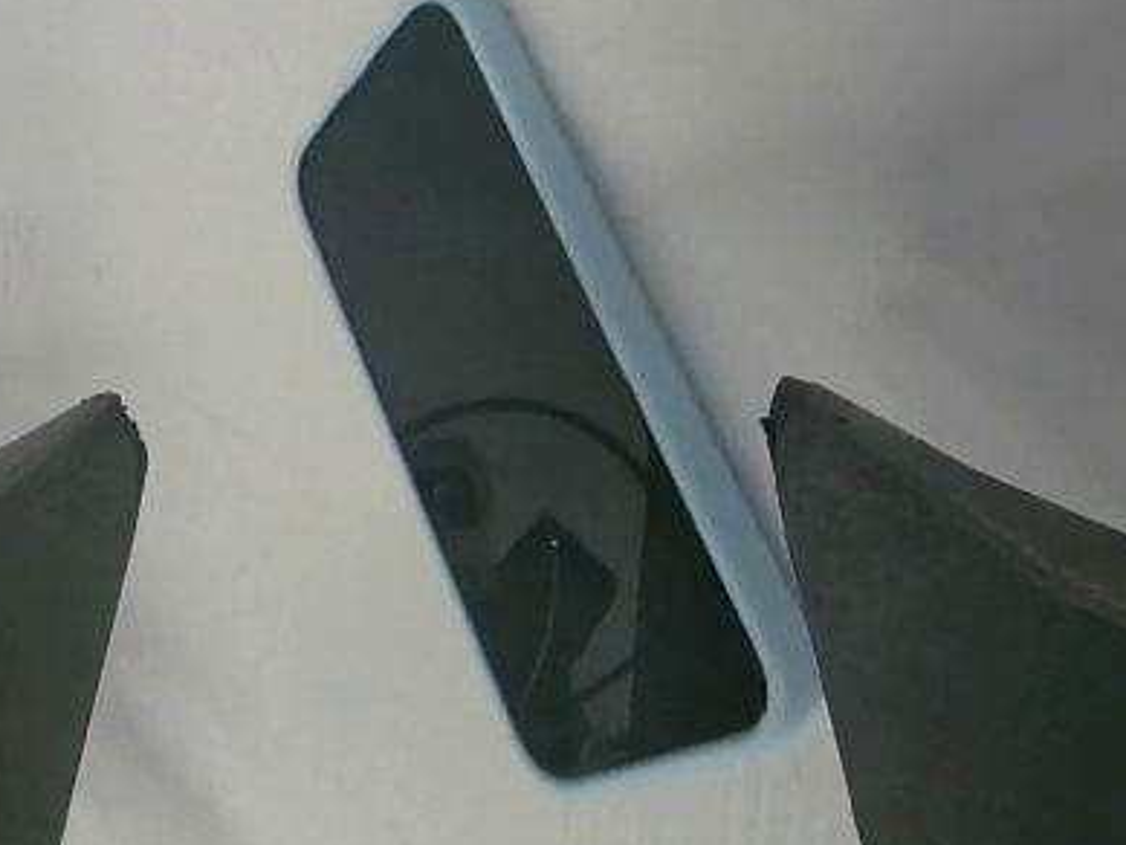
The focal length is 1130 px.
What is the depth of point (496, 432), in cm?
22.1
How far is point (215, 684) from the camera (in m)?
0.36
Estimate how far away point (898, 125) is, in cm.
16.0
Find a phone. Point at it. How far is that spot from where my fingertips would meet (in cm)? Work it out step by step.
Where the fingertips would meet: pixel (456, 406), depth: about 14.9 cm
Phone: pixel (620, 583), depth: about 19.8 cm
Forward = object depth - fingertip depth = 19.8 - 14.9 = 4.9 cm
Right of the fingertips: about 2.9 cm
Down from the fingertips: about 3.7 cm
Straight-line distance = sqrt(forward^2 + right^2 + down^2) = sqrt(4.9^2 + 2.9^2 + 3.7^2) = 6.8 cm
